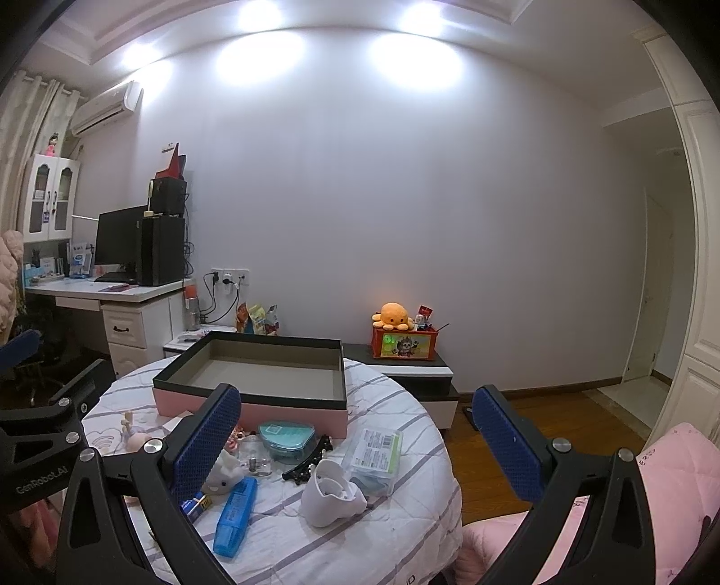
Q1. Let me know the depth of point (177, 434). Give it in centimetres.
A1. 6.8 cm

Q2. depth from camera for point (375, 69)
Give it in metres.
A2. 1.255 m

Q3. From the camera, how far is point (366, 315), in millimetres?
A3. 1571 mm

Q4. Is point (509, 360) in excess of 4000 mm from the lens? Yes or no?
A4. no

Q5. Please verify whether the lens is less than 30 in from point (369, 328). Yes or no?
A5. no

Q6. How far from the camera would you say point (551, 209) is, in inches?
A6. 58.1 in

